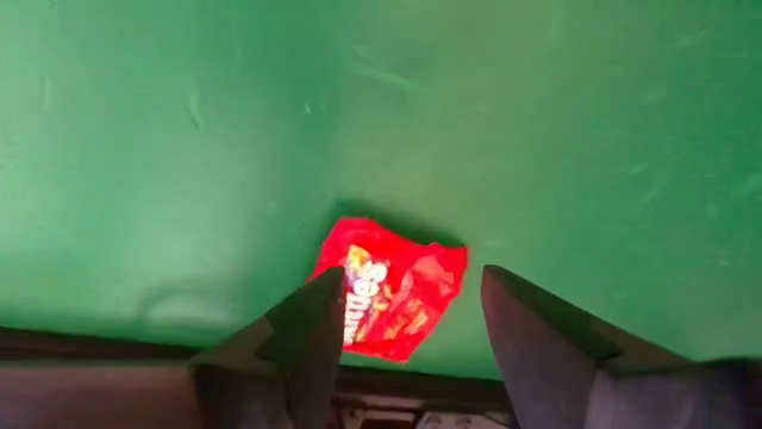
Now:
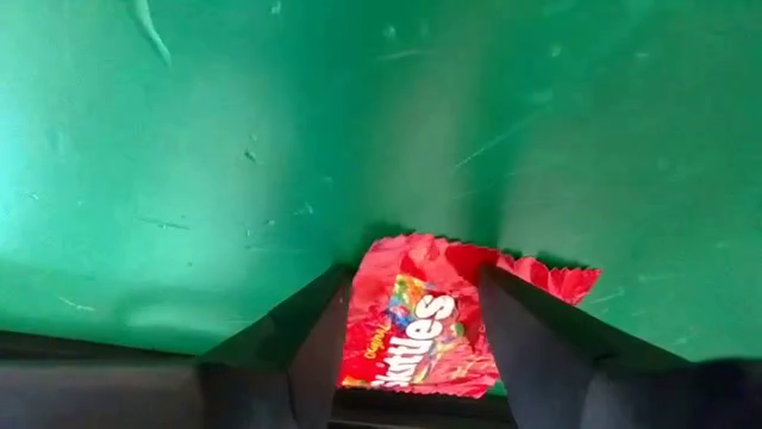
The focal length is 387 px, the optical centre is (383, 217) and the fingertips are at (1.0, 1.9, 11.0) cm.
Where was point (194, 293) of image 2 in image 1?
[204, 282]
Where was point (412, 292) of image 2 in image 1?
[360, 259]
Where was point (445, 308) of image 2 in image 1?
[381, 274]
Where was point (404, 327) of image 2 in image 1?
[353, 285]
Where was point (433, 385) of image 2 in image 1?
[372, 345]
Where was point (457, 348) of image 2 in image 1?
[389, 309]
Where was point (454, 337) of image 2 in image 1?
[387, 299]
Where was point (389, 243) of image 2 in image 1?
[346, 222]
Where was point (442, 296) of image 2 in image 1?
[379, 264]
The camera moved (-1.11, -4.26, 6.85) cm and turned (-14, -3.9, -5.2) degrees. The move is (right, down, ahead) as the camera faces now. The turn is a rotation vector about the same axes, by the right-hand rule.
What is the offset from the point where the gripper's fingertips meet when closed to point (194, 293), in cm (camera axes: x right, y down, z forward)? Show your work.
Match in image 1: (204, 282)
Lens distortion: small
Without the rotation = (204, 282) rotated by (14, 3.9, 5.2) degrees = (235, 172)
Shift in y = 172 − 293 = -121 px
Pixels from centre = 172 − 217 = -45 px
Depth = (focal length × move down − pixels from centre × move ahead) ÷ shift = (387 × (-4.26) − (-45) × 6.85) ÷ (-121) = (-1648.62 − (-308.25)) ÷ (-121) = -1340.37 ÷ (-121) = 11.1 cm
Right of the camera = (x − centre x) × depth ÷ focal length = (194 − 383) × 11.1 ÷ 387 = -5.4 cm
Down from the camera = (y − centre y) × depth ÷ focal length = (293 − 217) × 11.1 ÷ 387 = 2.2 cm
From the fingertips = (right, down, depth) − fingertips = (-5.4, 2.2, 11.1) − (1.0, 1.9, 11.0) = (-6.4, 0.3, 0.1) cm
Between the fingers? no
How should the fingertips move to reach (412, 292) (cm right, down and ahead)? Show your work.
Match in image 1: (360, 259)
Lens distortion: small
Without the rotation = (360, 259) rotated by (14, 3.9, 5.2) degrees = (387, 163)
Shift in y = 163 − 292 = -129 px
Pixels from centre = 163 − 217 = -54 px
Depth = (focal length × move down − pixels from centre × move ahead) ÷ shift = (387 × (-4.26) − (-54) × 6.85) ÷ (-129) = (-1648.62 − (-369.9)) ÷ (-129) = -1278.72 ÷ (-129) = 9.9 cm
Right of the camera = (x − centre x) × depth ÷ focal length = (412 − 383) × 9.9 ÷ 387 = 0.7 cm
Down from the camera = (y − centre y) × depth ÷ focal length = (292 − 217) × 9.9 ÷ 387 = 1.9 cm
From the fingertips = (right, down, depth) − fingertips = (0.7, 1.9, 9.9) − (1.0, 1.9, 11.0) = (-0.3, 0.0, -1.1) cm
Between the fingers? yes
